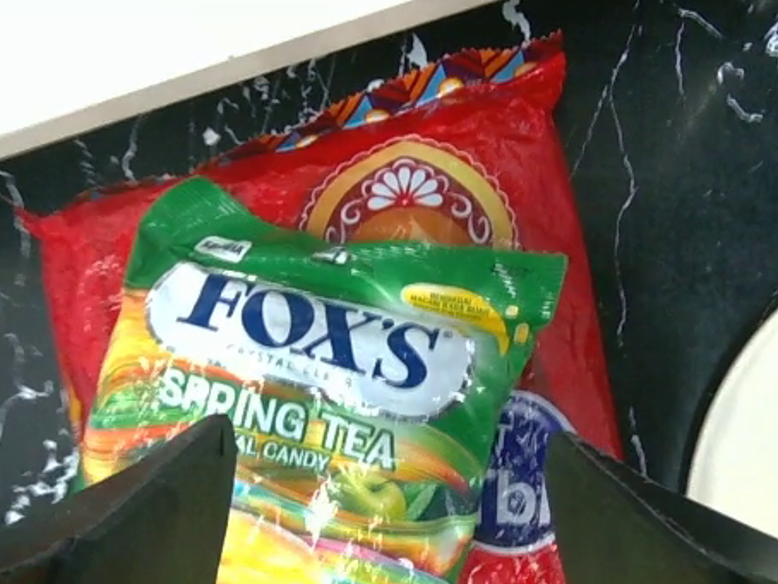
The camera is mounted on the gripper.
Question: How much approach distance remains between the fingertips and the glossy red candy bag located at (444, 154)? Round it. Tell me briefly.
Answer: About 0.11 meters, forward only.

Question: Which way is the glossy red candy bag located at (444, 154), left or right of the gripper jaws? Answer in a sentence.
Answer: For the glossy red candy bag located at (444, 154), it's right.

